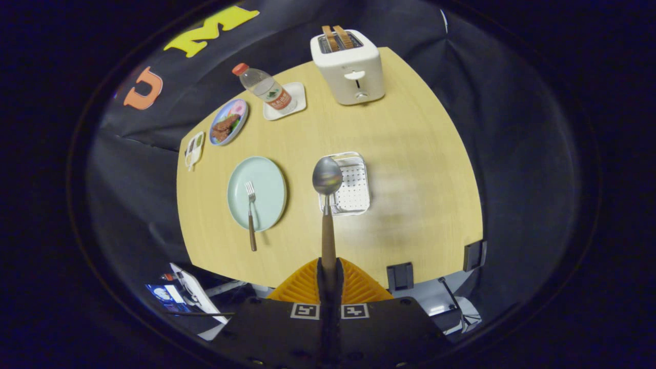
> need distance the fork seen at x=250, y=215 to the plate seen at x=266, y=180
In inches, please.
4.3 inches
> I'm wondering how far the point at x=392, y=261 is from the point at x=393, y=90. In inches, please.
17.8 inches
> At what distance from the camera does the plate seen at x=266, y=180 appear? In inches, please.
15.2 inches
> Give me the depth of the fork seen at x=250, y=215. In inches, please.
14.2 inches
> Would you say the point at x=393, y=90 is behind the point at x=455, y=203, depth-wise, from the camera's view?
yes
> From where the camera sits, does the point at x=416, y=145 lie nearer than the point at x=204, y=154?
yes
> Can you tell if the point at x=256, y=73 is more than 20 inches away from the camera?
no
